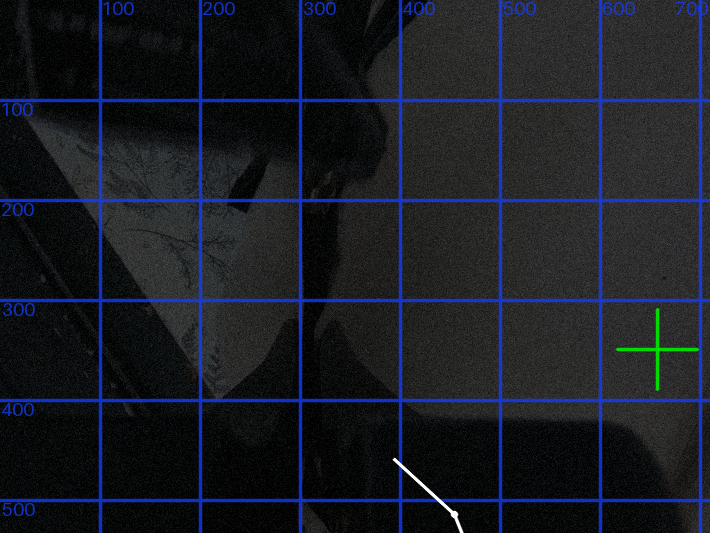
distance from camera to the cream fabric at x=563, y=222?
19.3cm
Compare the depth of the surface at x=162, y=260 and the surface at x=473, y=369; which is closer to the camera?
the surface at x=473, y=369
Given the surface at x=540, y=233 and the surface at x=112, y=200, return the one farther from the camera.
the surface at x=112, y=200
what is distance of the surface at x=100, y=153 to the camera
26.4cm
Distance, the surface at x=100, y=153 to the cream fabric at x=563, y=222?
24.2cm
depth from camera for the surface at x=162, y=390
25.6cm
